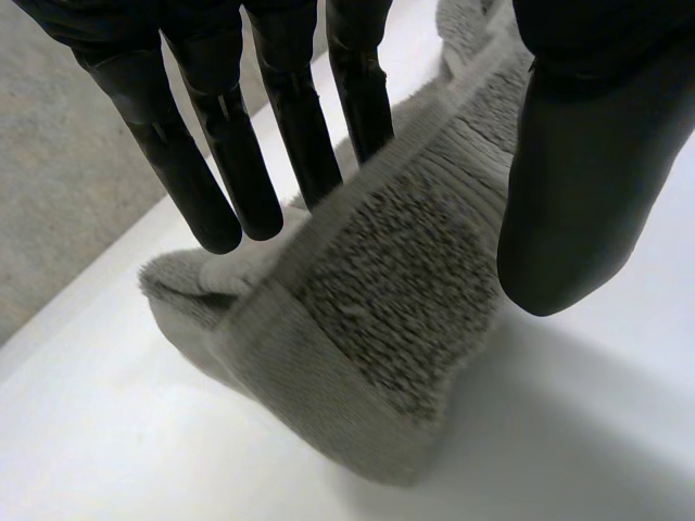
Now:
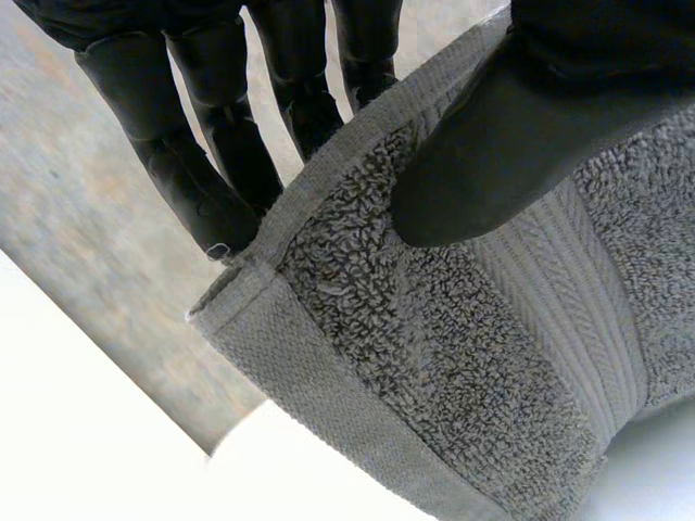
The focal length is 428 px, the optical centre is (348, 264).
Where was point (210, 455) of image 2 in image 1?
out of view
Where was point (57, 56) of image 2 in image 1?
out of view
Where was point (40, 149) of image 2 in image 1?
out of view
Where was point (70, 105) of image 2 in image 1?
out of view
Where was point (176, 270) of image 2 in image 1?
out of view
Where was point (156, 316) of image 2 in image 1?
out of view
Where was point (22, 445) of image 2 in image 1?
out of view
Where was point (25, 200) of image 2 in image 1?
out of view
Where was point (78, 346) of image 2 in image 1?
out of view
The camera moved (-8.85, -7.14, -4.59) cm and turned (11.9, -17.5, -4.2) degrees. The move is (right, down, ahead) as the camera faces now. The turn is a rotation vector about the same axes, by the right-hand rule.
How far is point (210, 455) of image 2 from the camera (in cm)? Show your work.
In image 1: out of view, so can't triangulate
Depth ≈ 68.0 cm
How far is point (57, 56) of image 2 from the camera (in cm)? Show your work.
In image 1: out of view, so can't triangulate
Depth ≈ 59.0 cm
